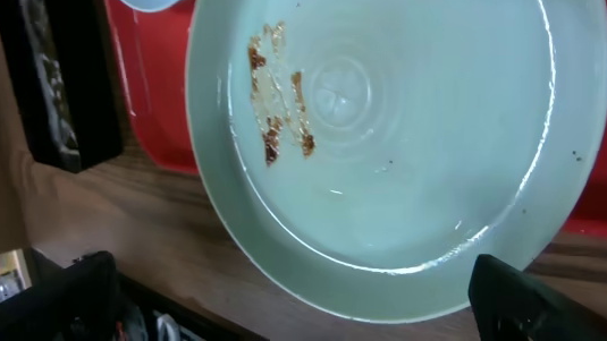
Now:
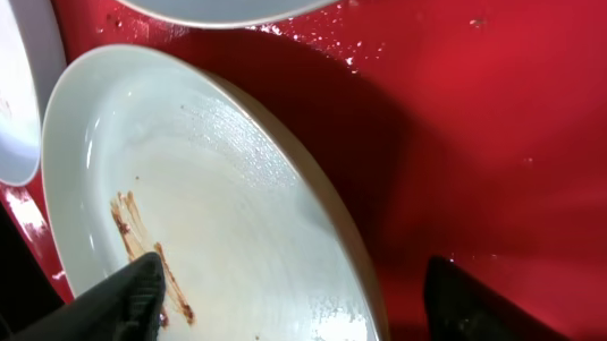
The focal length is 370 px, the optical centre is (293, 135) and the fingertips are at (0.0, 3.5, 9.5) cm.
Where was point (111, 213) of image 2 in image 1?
[247, 49]
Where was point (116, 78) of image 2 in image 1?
out of view
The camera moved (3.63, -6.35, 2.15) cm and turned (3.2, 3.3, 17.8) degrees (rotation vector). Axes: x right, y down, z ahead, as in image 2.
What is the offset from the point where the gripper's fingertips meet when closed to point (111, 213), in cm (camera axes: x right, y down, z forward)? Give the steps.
In image 1: (247, 49)
Lens distortion: small
With the camera's turn undone = (247, 49) rotated by (-3.2, -3.3, -17.8) degrees = (205, 91)
Disparity in y = 91 - 213 = -122 px
Pixels from centre = 91 - 135 = -44 px
Depth = (focal length * move down - pixels from centre * move ahead) / disparity = (370 * (-6.35) - (-44) * 2.15) / (-122) = (-2349.5 - (-94.6)) / (-122) = -2254.9 / (-122) = 18.5 cm
Right of the camera = (x - centre x) * depth / focal length = (111 - 293) * 18.5 / 370 = -9.1 cm
Down from the camera = (y - centre y) * depth / focal length = (213 - 135) * 18.5 / 370 = 3.9 cm
From the fingertips = (right, down, depth) - fingertips = (-9.1, 3.9, 18.5) - (0.0, 3.5, 9.5) = (-9.1, 0.4, 9.0) cm
Would the fingertips close on that exact spot? no
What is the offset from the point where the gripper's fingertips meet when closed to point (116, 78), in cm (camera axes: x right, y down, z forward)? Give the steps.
In image 1: out of view, so can't triangulate
Depth by eye ≈ 14.1 cm
Right of the camera = (x - centre x) * depth / focal length = (116 - 293) * 14.1 / 370 = -6.7 cm
Down from the camera = (y - centre y) * depth / focal length = (78 - 135) * 14.1 / 370 = -2.2 cm
From the fingertips = (right, down, depth) - fingertips = (-6.7, -2.2, 14.1) - (0.0, 3.5, 9.5) = (-6.7, -5.7, 4.6) cm
Would the fingertips close on that exact spot? no
